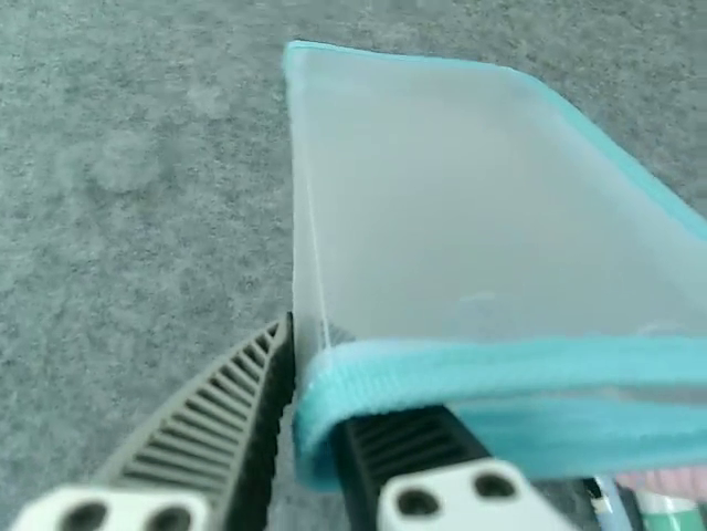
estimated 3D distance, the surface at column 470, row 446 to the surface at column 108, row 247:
0.18 m
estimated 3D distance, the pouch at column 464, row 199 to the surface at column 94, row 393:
0.17 m
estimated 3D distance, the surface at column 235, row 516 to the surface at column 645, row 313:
0.19 m
